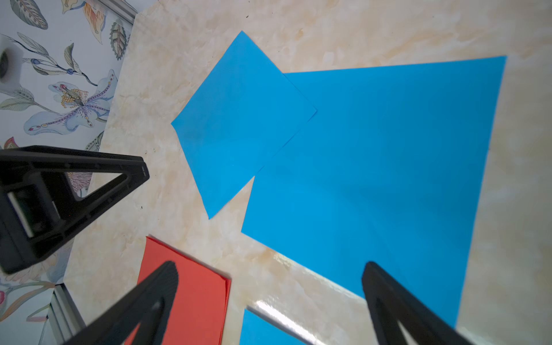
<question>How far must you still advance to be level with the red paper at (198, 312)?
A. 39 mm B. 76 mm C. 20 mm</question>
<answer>B</answer>
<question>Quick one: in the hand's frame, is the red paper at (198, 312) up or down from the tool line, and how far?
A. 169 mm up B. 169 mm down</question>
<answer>B</answer>
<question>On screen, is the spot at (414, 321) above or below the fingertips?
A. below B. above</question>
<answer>A</answer>
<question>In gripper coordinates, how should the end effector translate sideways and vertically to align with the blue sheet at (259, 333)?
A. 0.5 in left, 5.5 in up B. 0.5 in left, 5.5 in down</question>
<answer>B</answer>
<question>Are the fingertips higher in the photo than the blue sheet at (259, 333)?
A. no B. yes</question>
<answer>B</answer>
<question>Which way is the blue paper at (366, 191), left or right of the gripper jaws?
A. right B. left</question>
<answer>A</answer>
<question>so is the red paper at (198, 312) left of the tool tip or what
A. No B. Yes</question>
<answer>B</answer>
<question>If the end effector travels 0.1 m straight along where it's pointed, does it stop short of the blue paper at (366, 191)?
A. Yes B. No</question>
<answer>B</answer>
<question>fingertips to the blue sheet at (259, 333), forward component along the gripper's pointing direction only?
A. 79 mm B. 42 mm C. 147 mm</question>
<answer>B</answer>
